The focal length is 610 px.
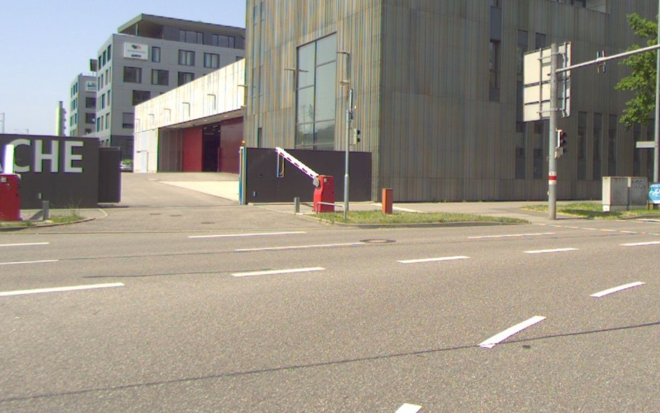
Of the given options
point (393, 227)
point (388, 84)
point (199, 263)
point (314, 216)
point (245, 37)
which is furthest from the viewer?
point (245, 37)

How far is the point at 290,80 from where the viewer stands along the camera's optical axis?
3468 centimetres

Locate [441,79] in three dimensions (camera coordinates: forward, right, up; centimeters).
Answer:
(2816, 532, 582)

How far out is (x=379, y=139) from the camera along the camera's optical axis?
26764mm

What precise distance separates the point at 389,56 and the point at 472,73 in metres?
4.93

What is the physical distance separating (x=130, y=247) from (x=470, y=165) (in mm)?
20526

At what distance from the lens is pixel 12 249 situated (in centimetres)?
1180

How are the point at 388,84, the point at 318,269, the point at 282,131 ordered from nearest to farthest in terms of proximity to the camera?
the point at 318,269, the point at 388,84, the point at 282,131

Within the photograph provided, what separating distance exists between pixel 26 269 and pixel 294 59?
26670mm

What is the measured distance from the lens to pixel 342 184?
21.6 meters

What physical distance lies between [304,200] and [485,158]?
34.0ft

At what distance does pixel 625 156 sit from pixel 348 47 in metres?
18.3

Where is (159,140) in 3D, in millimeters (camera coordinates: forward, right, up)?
(68005, -18709, 7097)

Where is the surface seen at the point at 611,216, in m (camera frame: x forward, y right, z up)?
(20.09, 9.57, -0.35)

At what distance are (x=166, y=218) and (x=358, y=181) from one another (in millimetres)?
10965

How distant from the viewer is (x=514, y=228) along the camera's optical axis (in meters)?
16.3

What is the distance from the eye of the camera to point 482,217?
19127 mm

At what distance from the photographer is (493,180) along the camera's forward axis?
30.1 metres

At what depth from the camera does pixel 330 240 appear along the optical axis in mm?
12824

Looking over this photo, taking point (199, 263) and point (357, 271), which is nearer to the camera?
point (357, 271)

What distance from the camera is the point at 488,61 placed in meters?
30.1

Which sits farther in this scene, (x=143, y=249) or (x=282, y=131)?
(x=282, y=131)
